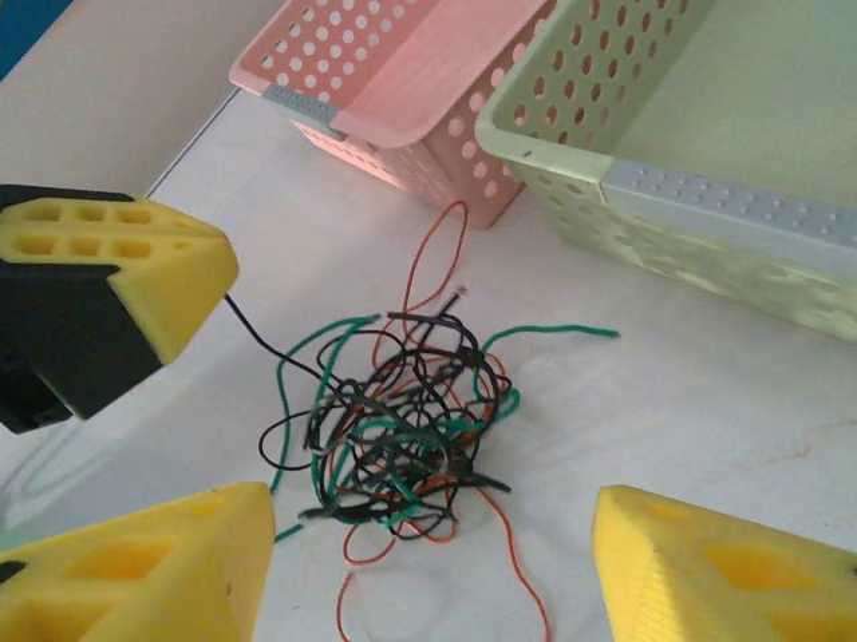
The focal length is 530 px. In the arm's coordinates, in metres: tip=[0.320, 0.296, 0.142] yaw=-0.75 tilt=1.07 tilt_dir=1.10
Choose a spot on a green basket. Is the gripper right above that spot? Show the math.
Green basket: at (679, 133)
Spot straight below the gripper: (589, 572)
Offset right in the picture ~ 0.073 m
Offset up in the picture ~ 0.191 m
Picture right, in the arm's axes = (cos(yaw), sin(yaw)) = (cos(-0.75), sin(-0.75)) = (0.732, -0.682)
Picture up, in the arm's axes = (-sin(yaw), cos(yaw)) = (0.682, 0.732)
Move = offset right * picture right + offset up * picture up = 0.073 * (0.732, -0.682) + 0.191 * (0.682, 0.732) = (0.184, 0.090) m
Target = tip + move = (0.320, 0.296) + (0.184, 0.090) = (0.504, 0.386) m
Distance to move = sqrt(0.184**2 + 0.090**2) = 0.205 m
Lined up (within 0.02 m)? 0.205 >= 0.02, so no
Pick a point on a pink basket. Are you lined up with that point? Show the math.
Pink basket: at (384, 80)
Spot straight below the gripper: (589, 572)
Offset right in the picture ~ -0.100 m
Offset up in the picture ~ 0.341 m
Picture right, in the arm's axes = (cos(yaw), sin(yaw)) = (cos(-0.75), sin(-0.75)) = (0.732, -0.682)
Picture up, in the arm's axes = (-sin(yaw), cos(yaw)) = (0.682, 0.732)
Move = offset right * picture right + offset up * picture up = -0.100 * (0.732, -0.682) + 0.341 * (0.682, 0.732) = (0.159, 0.318) m
Target = tip + move = (0.320, 0.296) + (0.159, 0.318) = (0.479, 0.614) m
Distance to move = sqrt(0.159**2 + 0.318**2) = 0.356 m
Lined up (within 0.02 m)? 0.356 >= 0.02, so no
